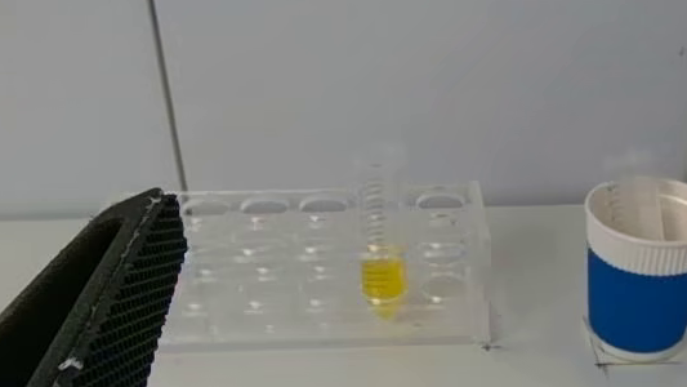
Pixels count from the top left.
What's the as-the-crow-flies distance from the yellow tube at (384,263) to the spot at (648,382)? Measure in cm. Roughly is fine. Tell me briefly.
The distance of the yellow tube at (384,263) from the spot at (648,382) is about 17 centimeters.
What's the as-the-crow-flies distance from the spot at (400,125) to the spot at (588,160)? Measure in cm. Roughly is fine. Tell me briefly.
The distance of the spot at (400,125) from the spot at (588,160) is about 15 centimeters.
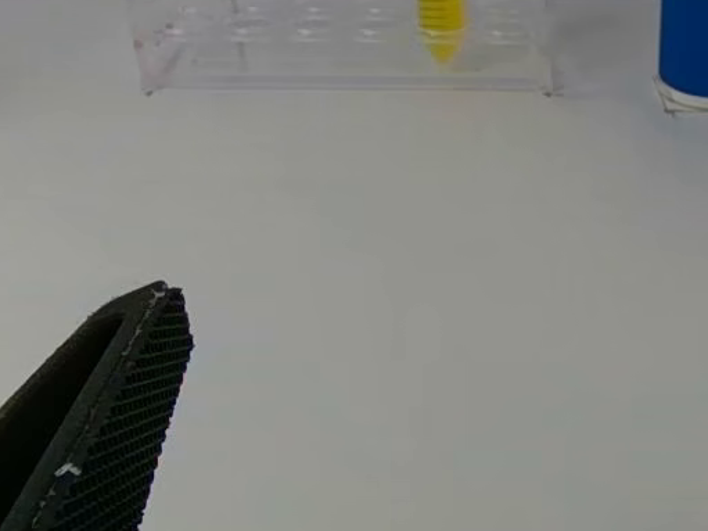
What's the as-the-crow-flies distance from the yellow tube at (441,11) to the spot at (201,286)? Measure in cm. Roughly is fine. Tell me briefly.
The distance of the yellow tube at (441,11) from the spot at (201,286) is about 23 centimeters.
What's the as-the-crow-flies distance from the spot at (579,322) to the spot at (161,499)? Measure in cm. Roughly is fine. Tell me briefly.
The distance of the spot at (579,322) from the spot at (161,499) is about 17 centimeters.
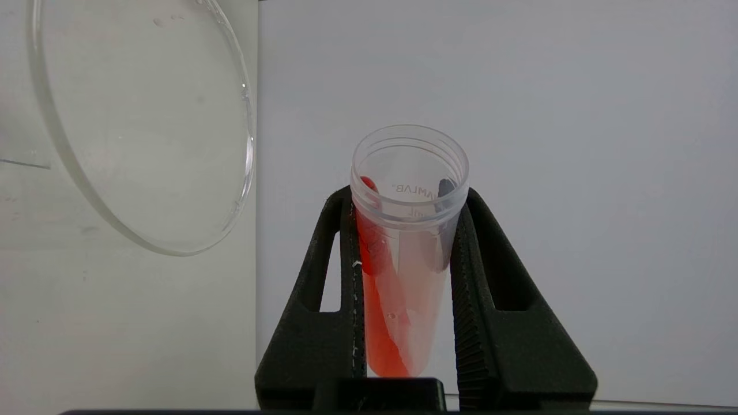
What's the as-the-crow-flies distance from the spot at (492,195) to the spot at (376,293)? Measure in cm. Roughly is fine. Tell me briefly.
The distance of the spot at (492,195) from the spot at (376,293) is about 25 centimeters.
What's the as-the-crow-flies distance from the spot at (694,147) to the spot at (356,277)? Measure in cm. Roughly is fine. Tell me briefly.
The distance of the spot at (694,147) from the spot at (356,277) is about 37 centimeters.
